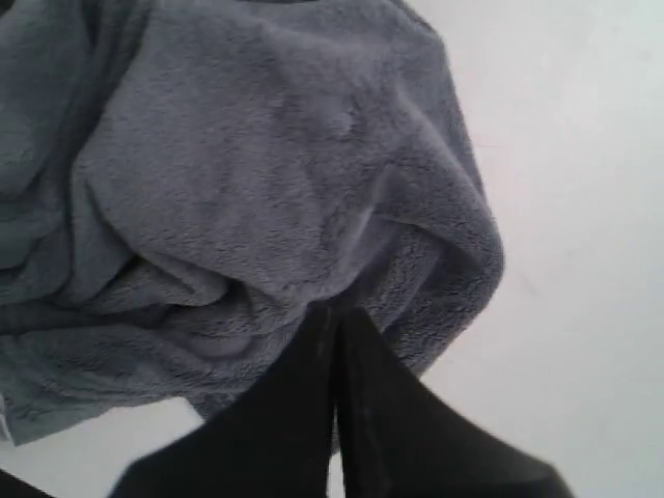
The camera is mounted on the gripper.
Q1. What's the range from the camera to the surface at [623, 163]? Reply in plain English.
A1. Depth: 10.8in.

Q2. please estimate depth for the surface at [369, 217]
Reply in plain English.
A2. 8.5in or so.

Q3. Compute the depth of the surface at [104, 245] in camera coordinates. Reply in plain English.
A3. Looks like 8.2in.

